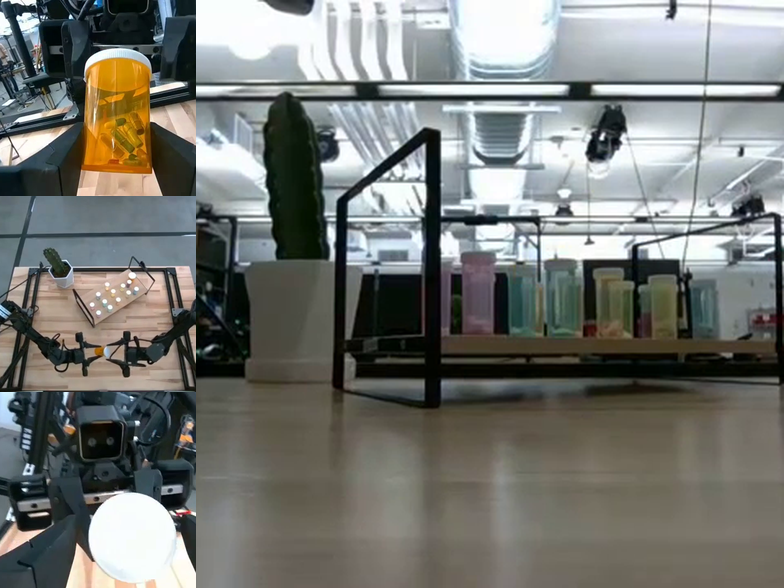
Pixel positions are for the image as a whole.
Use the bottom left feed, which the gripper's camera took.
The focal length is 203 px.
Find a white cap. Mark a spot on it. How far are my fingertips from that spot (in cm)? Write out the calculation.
Where the fingertips would meet: pixel (134, 525), depth ≈ 10.9 cm
White cap: pixel (131, 535), depth ≈ 9.8 cm
Ahead = object depth − fingertip depth = 9.8 − 10.9 = -1.1 cm
Right of the fingertips ≈ -0.2 cm
Down from the fingertips ≈ 0.3 cm
Distance = √(ahead² + right² + down²) = √((-1.1)² + (-0.2)² + 0.3²) = 1.2 cm
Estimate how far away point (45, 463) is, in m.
0.544
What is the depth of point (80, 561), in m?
0.404
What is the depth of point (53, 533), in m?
0.081
